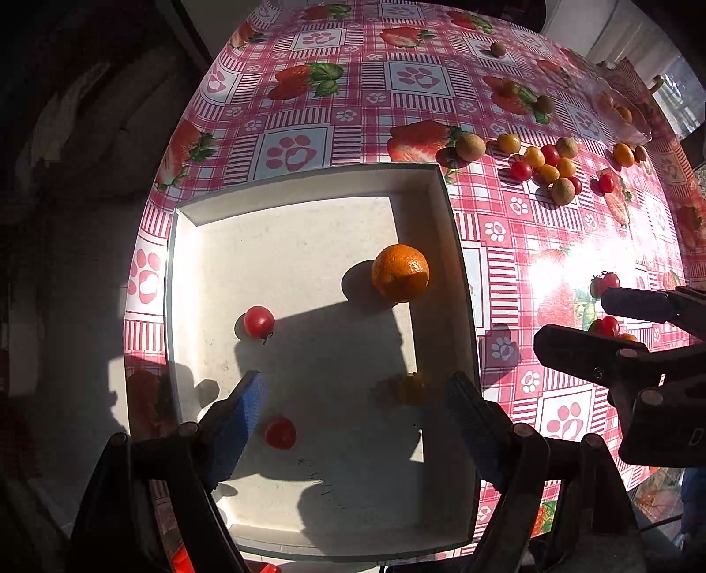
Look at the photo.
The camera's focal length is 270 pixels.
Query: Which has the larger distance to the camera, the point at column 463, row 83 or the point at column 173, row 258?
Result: point at column 463, row 83
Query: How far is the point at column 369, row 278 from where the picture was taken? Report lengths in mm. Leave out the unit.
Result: 197
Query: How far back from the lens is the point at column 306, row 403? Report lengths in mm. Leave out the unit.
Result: 186
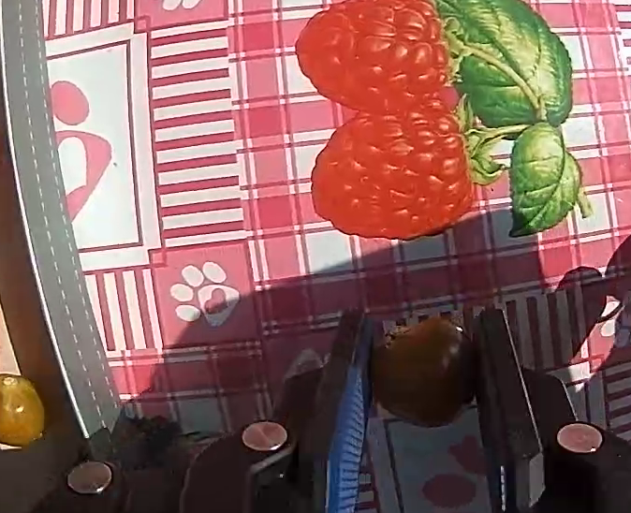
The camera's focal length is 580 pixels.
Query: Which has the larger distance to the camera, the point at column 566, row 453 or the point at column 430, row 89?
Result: point at column 430, row 89
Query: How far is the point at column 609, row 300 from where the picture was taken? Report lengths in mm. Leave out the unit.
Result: 167
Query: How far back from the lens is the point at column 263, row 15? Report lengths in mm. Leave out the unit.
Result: 164
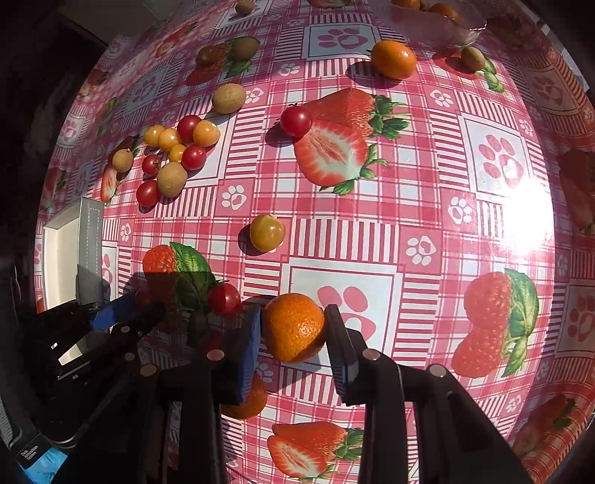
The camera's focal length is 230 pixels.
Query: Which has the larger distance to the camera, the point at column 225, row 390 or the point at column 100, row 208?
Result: point at column 100, row 208
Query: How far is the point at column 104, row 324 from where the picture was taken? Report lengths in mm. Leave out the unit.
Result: 130
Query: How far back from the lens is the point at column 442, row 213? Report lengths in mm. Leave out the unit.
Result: 122
